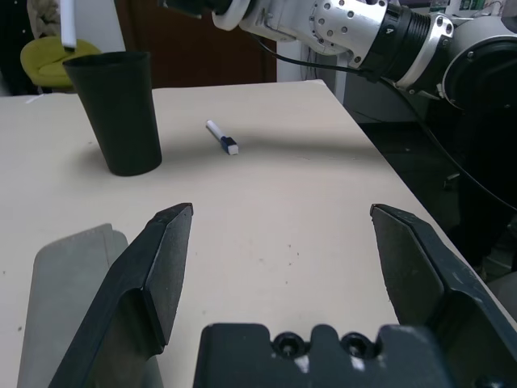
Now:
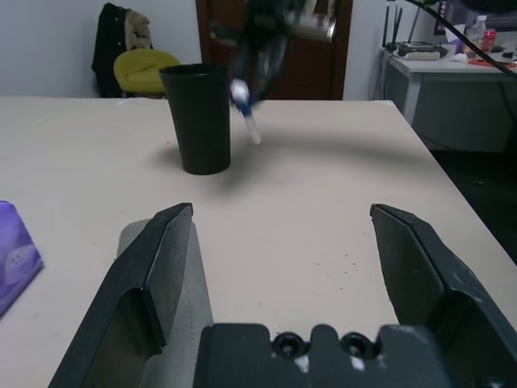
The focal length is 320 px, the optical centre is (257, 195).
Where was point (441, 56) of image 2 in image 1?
hidden
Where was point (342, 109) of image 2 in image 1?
[275, 92]
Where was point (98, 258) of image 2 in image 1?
[11, 290]
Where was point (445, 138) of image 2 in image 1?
[374, 112]
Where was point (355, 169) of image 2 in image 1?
[293, 153]
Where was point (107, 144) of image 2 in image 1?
[17, 150]
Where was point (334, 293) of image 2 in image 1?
[282, 289]
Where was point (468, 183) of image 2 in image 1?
[398, 152]
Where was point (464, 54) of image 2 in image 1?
hidden
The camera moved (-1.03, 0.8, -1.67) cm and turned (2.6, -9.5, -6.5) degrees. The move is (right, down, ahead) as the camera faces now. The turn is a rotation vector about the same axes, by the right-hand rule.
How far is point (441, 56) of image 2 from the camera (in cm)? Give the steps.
Match in image 1: hidden, so can't triangulate
Depth ≈ 155.9 cm
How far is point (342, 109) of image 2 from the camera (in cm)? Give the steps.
Match in image 1: (275, 92)
Lens distortion: small
With the camera's turn undone = (275, 92) rotated by (-2.6, 9.5, 6.5) degrees = (340, 111)
Disparity in x = 340 - 342 = -2 px, too small to triangulate
Depth ≈ 65.8 cm
